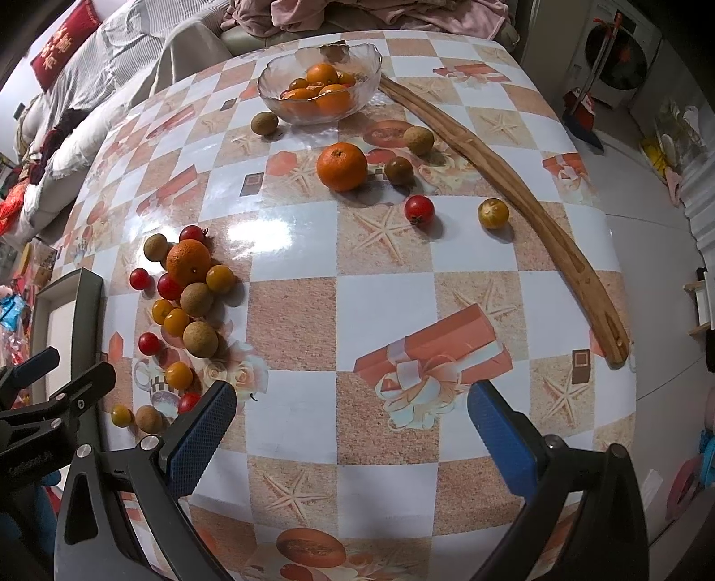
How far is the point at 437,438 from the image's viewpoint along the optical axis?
0.152 m

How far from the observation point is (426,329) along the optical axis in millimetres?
173

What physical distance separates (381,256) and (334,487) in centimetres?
16.2

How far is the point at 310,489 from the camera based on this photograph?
149mm

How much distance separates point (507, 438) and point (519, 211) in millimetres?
184

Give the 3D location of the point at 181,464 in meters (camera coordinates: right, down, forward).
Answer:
(-0.052, 0.050, 0.056)

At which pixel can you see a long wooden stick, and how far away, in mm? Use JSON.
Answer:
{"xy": [515, 179], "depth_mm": 185}

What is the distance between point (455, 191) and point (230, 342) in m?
0.207

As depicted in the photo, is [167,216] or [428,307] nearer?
[428,307]

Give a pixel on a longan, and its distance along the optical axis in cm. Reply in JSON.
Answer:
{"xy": [418, 140], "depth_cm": 19.5}

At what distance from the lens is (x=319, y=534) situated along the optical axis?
5.37 inches

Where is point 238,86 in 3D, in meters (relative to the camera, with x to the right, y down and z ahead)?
(-0.168, -0.299, 0.289)

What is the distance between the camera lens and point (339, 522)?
13.9 cm

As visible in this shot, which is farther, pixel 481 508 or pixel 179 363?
pixel 179 363

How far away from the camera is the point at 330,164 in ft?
0.606

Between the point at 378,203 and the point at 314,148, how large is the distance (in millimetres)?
88

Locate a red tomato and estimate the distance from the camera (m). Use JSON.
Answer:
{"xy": [418, 209], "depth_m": 0.179}

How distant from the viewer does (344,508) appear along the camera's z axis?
0.467ft

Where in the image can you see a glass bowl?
(273, 75)

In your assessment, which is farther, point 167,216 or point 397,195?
point 167,216

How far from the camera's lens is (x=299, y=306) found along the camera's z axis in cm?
18.6
